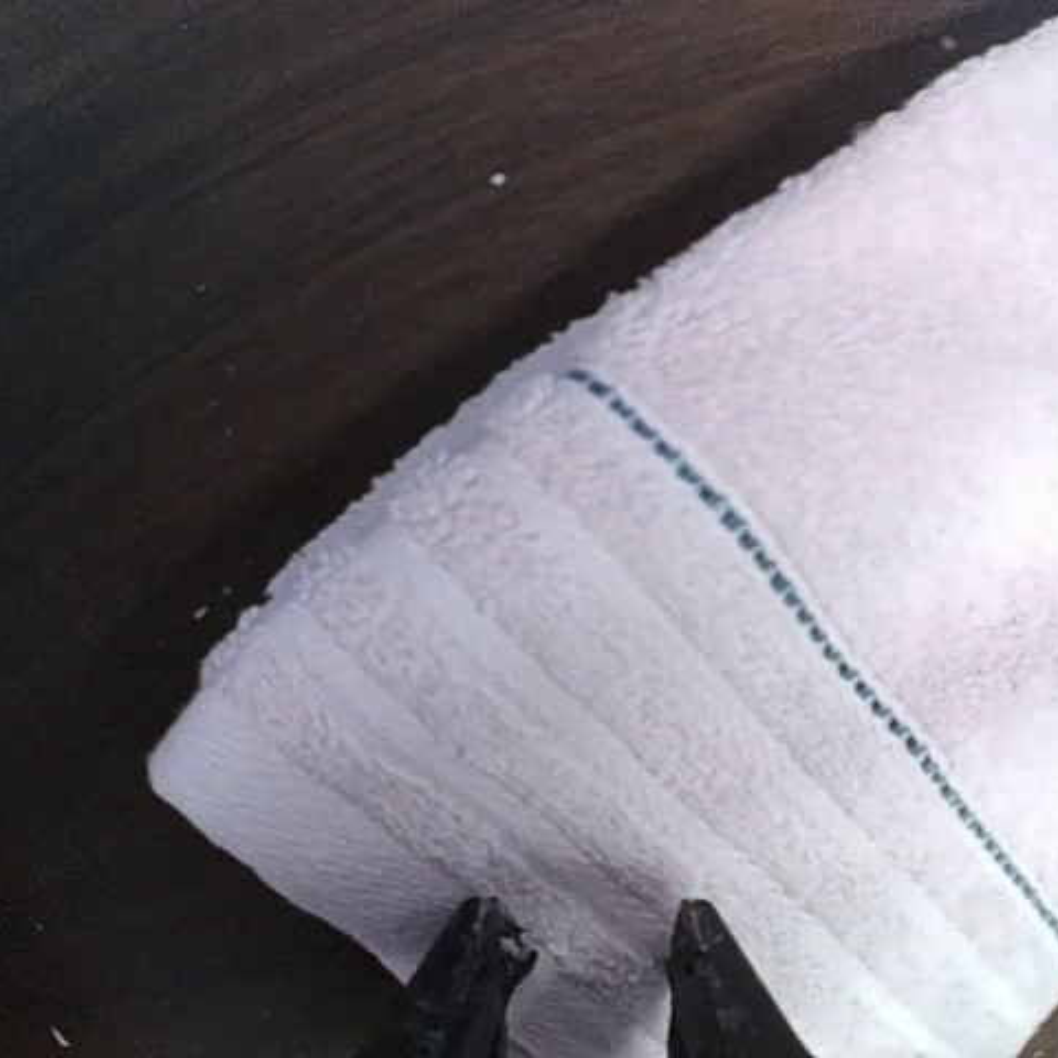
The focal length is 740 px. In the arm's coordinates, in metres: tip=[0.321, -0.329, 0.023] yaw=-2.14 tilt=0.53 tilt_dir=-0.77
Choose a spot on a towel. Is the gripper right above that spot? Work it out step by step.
Towel: at (818, 600)
Spot straight below the gripper: (582, 928)
Error right in the picture ≈ 0.033 m
Error up in the picture ≈ 0.046 m
Picture right, in the arm's axes = (cos(yaw), sin(yaw)) = (cos(-2.14), sin(-2.14)) = (-0.539, -0.842)
Picture up, in the arm's axes = (-sin(yaw), cos(yaw)) = (0.842, -0.539)
Move = error right × picture right + error up × picture up = 0.033 × (-0.539, -0.842) + 0.046 × (0.842, -0.539) = (0.021, -0.053) m
New position = tip + move = (0.321, -0.329) + (0.021, -0.053) = (0.342, -0.382) m
Length of the move = √(0.021² + (-0.053)²) = 0.057 m
Lined up (within 0.02 m)? 0.057 ≥ 0.02, so no
